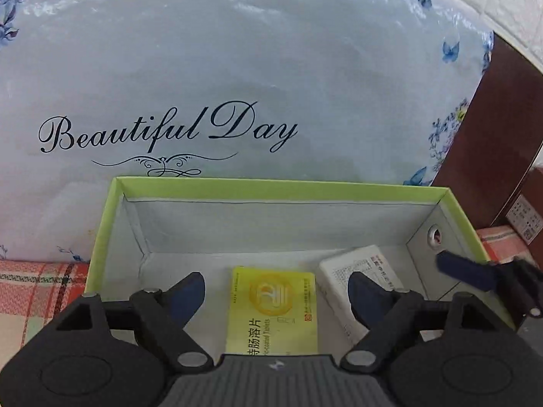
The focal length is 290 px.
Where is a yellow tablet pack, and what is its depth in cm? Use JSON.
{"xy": [274, 307], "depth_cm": 20.2}
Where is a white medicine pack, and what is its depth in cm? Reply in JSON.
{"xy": [382, 272], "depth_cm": 24.1}
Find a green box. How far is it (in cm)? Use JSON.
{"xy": [280, 188], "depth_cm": 20.0}
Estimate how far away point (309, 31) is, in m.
0.135
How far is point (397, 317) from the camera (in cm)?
7.8
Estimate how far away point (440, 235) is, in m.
0.245
